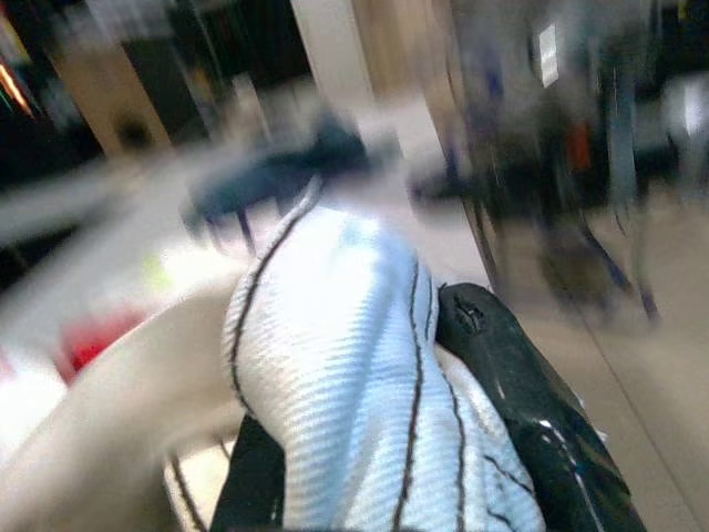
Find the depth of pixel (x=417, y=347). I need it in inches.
2.4 inches
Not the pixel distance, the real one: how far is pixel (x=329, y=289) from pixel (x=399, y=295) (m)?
0.011 meters
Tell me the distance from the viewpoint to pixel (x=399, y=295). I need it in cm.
6.5 centimeters
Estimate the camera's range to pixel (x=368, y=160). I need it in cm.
72.6 centimeters
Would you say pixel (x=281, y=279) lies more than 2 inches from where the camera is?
yes
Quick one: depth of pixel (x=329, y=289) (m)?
0.061 meters
